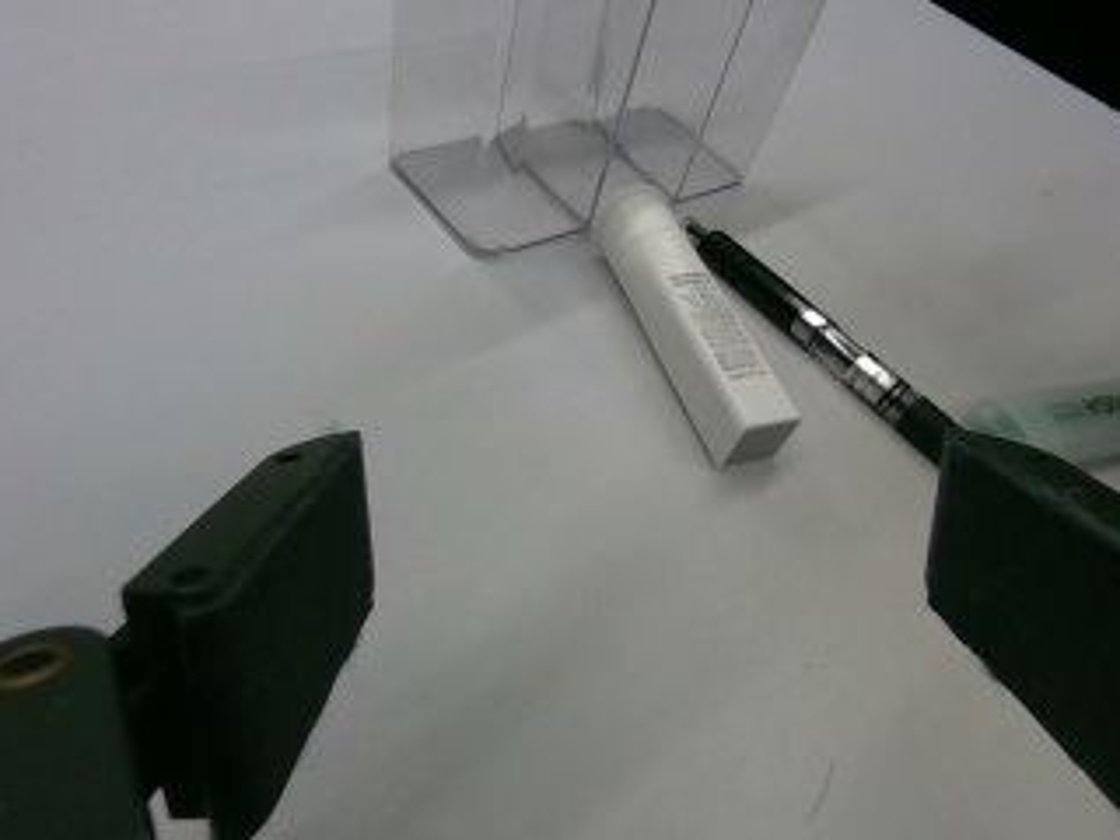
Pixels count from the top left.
Q1. Moving the white tube at (736,407) toward the black pen at (915,414): is that a move to the left or to the right in this view?
A1. Right

Q2. Would the gripper, opening to 50 mm, be wide enough for the white tube at (736,407)? Answer yes or no.
A2. Yes

